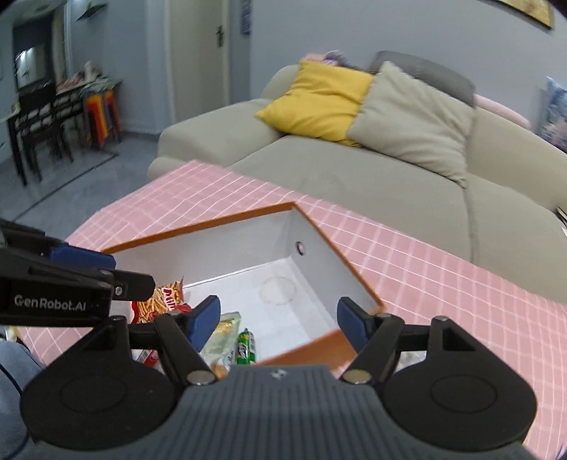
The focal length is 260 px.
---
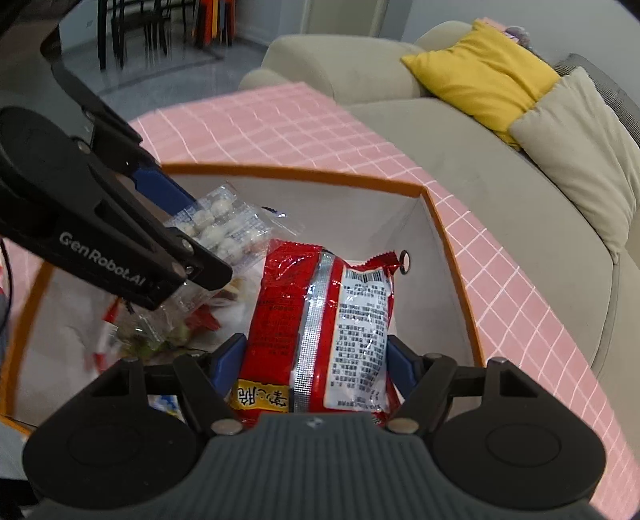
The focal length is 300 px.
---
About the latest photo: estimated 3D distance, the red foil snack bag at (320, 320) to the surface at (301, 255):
4cm
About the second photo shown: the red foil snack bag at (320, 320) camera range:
12cm
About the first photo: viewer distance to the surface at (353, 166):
74cm
